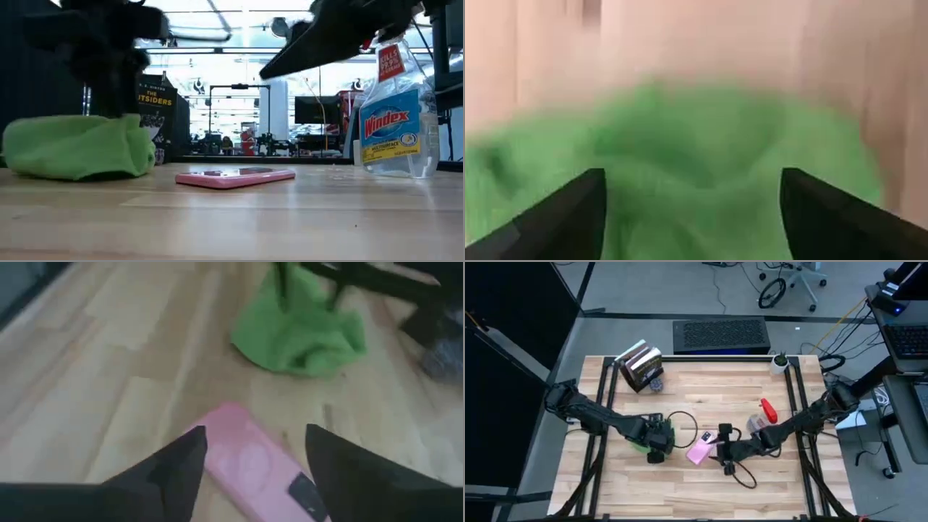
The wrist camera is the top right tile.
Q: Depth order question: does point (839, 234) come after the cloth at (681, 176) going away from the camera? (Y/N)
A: N
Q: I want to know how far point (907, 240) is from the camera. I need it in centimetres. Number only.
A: 7
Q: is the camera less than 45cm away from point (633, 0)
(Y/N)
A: Y
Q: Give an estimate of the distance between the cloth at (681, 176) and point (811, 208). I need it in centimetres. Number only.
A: 10
